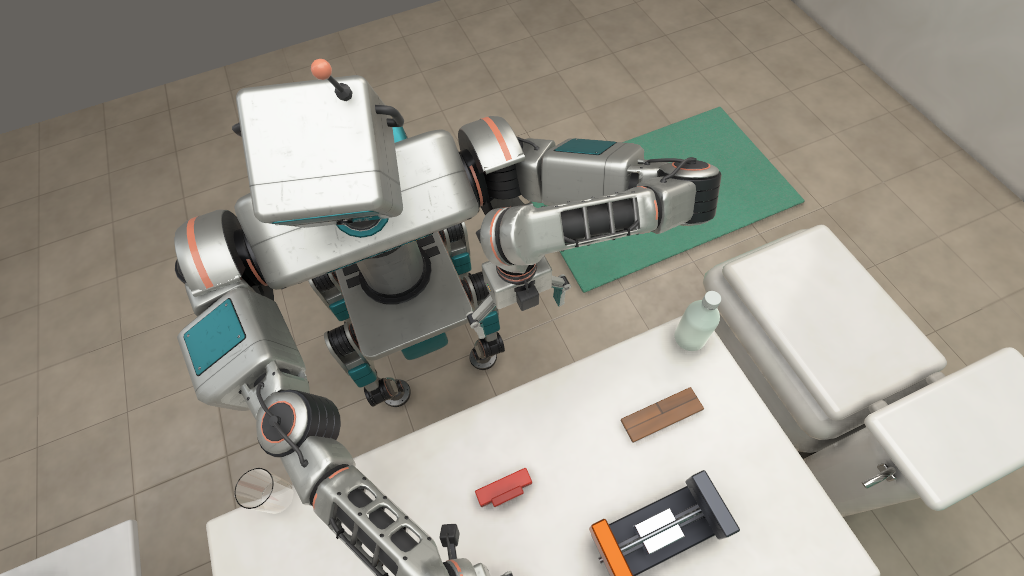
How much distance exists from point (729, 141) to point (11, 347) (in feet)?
9.745

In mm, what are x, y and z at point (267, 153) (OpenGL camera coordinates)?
(-311, 171, -694)

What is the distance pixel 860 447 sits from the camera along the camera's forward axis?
1.315 meters

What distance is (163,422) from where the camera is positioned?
6.170 ft

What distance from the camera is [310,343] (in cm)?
200.2

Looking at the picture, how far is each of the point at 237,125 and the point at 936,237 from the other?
2430mm

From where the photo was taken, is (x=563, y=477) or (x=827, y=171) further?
(x=827, y=171)

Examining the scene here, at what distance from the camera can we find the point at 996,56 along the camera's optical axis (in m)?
2.063

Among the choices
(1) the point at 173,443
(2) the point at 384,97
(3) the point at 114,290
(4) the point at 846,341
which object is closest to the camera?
(4) the point at 846,341

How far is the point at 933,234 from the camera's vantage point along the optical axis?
2.108m

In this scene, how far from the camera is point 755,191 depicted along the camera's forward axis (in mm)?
2225

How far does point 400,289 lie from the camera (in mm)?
1407

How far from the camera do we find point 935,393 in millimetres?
1231

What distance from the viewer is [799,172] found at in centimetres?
228.5

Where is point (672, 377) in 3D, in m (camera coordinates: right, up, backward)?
(0.329, -0.183, -1.116)

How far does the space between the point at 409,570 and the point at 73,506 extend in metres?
1.726

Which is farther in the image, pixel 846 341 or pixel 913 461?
pixel 846 341

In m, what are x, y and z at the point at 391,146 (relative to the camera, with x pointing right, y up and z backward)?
(-0.181, 0.212, -0.817)

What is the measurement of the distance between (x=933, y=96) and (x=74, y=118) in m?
3.946

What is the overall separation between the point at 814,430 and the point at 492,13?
251.1 cm

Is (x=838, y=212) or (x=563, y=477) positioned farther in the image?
(x=838, y=212)

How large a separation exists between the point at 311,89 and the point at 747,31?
2704 mm

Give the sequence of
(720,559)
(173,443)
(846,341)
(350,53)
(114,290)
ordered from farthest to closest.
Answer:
1. (350,53)
2. (114,290)
3. (173,443)
4. (846,341)
5. (720,559)
